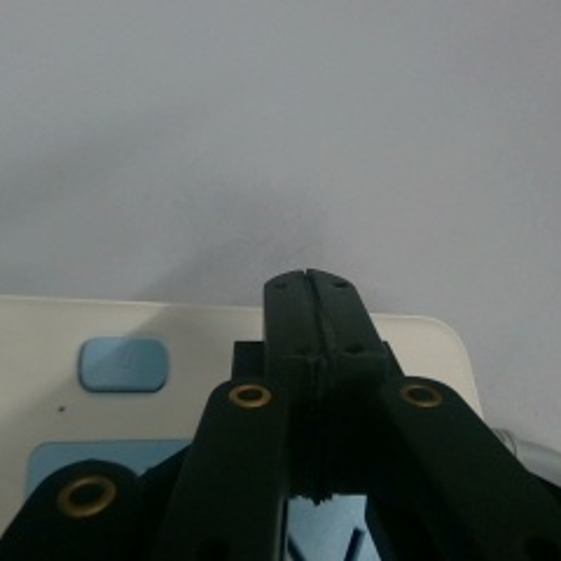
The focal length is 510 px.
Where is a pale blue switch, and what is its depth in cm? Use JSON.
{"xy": [120, 361], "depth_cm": 10.9}
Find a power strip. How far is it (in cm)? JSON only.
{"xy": [15, 414], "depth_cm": 10.0}
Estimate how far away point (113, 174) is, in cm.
16.5
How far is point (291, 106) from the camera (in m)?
0.201
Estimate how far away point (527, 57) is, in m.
0.267
